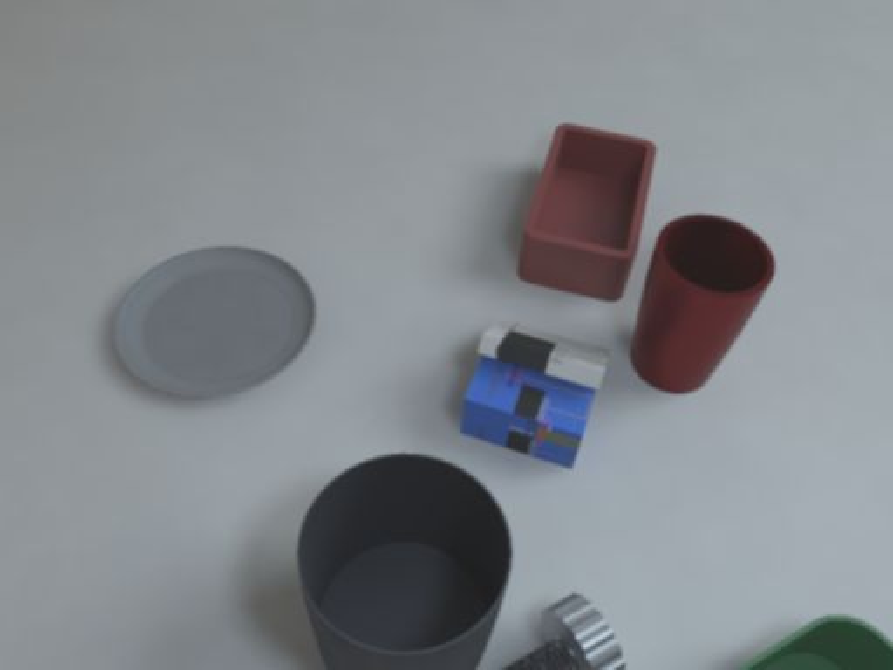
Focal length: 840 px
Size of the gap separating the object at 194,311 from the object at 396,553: 12.8 cm
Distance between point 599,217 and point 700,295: 18.8 cm
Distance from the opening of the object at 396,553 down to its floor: 8.6 cm
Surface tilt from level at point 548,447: 90 degrees
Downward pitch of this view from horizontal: 50 degrees
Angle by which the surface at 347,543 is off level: 87 degrees
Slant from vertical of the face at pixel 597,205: 90 degrees
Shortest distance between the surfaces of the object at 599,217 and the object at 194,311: 14.6 cm
